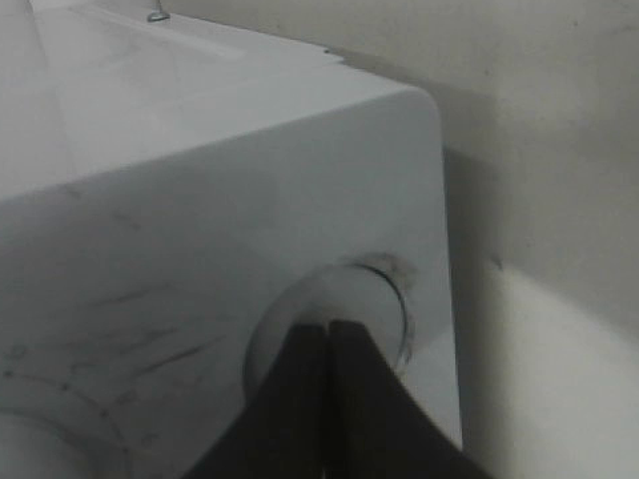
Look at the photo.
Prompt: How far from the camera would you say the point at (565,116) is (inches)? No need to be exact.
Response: 5 inches.

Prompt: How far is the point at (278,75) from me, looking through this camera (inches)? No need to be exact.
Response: 6 inches.

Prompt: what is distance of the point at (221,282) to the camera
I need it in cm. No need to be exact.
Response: 11 centimeters.

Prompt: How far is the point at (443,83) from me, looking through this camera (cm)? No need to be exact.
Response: 15 centimeters.

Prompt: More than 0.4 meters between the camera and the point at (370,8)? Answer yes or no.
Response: No.

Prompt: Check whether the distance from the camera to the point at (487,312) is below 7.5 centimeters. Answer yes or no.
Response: No.

